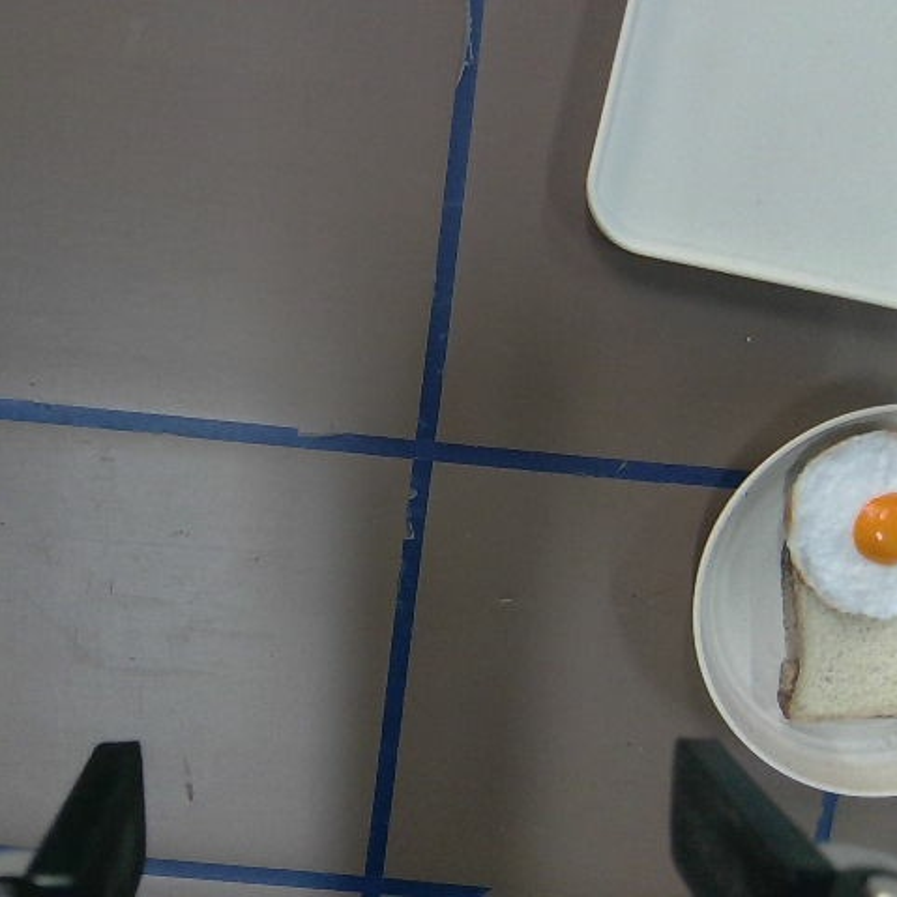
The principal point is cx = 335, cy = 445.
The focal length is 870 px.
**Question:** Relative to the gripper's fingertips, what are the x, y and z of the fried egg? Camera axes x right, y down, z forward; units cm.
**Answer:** (23.9, -3.3, 25.4)

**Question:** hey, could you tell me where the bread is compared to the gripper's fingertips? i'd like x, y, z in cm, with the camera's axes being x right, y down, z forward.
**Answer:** (25.0, 5.3, 27.5)

